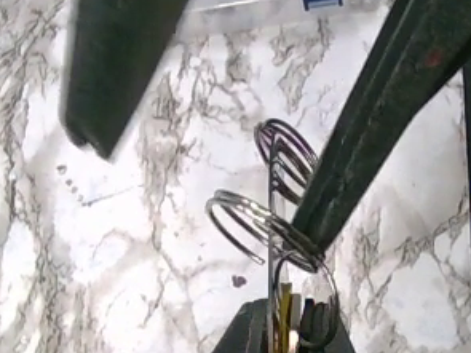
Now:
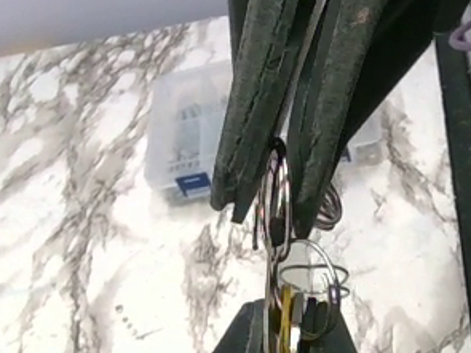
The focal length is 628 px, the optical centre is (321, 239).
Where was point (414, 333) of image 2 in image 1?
[405, 216]
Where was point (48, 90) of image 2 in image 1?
out of view
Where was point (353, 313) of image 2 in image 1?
hidden
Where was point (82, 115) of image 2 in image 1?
out of view
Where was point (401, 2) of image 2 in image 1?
moved
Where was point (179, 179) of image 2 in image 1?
hidden
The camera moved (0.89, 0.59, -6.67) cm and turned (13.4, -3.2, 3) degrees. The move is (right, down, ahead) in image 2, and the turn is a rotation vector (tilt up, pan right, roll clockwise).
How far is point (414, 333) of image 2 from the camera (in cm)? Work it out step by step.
In image 1: (405, 216)
Lens distortion: small
Corrected for the turn = (405, 216) rotated by (-13.4, 3.2, -3) degrees = (446, 359)
Parallax in x = 446 - 414 = 32 px
Pixels from centre = 446 - 321 = 125 px
Depth = (focal length · move right - pixels from centre · move ahead) / parallax = (628 · 0.89 - 125 · (-6.67)) / 32 = (558.92 - (-833.75)) / 32 = 1392.67 / 32 = 43.5 cm
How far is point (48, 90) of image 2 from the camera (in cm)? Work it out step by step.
In image 1: out of view, so can't triangulate
Depth ≈ 69.9 cm
